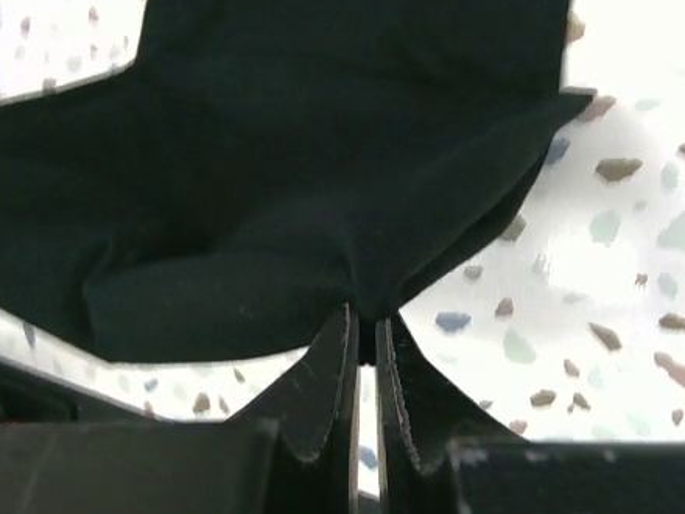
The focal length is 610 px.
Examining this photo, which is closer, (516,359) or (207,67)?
(516,359)

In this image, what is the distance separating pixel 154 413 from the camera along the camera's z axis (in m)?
0.454

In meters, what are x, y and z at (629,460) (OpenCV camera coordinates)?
(0.016, 0.011, 0.032)

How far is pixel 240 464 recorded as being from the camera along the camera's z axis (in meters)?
0.035

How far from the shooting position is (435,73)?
0.969 feet

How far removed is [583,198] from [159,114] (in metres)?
0.243

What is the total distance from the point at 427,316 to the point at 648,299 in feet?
0.367

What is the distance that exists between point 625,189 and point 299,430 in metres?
0.244

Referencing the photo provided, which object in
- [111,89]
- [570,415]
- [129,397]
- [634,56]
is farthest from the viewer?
[129,397]

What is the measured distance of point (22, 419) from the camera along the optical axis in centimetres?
51.0

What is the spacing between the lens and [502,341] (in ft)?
1.041

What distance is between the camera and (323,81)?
323 millimetres

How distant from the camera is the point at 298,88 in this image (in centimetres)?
32.8

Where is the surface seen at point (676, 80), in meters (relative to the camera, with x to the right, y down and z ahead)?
(0.144, -0.076, 0.254)

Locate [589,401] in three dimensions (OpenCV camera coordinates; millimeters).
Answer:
(124, 72, 302)

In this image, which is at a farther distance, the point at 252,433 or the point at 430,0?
the point at 430,0

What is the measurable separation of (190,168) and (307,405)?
0.295 meters

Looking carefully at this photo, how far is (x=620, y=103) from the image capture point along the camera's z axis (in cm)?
26.6

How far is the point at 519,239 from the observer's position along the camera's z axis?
0.988ft

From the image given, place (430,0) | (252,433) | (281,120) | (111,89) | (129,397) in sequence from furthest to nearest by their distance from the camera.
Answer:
(129,397)
(111,89)
(281,120)
(430,0)
(252,433)

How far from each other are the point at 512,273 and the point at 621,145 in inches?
3.15

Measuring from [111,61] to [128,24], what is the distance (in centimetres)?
2.8

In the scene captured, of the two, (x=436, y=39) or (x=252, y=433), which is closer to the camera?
(x=252, y=433)
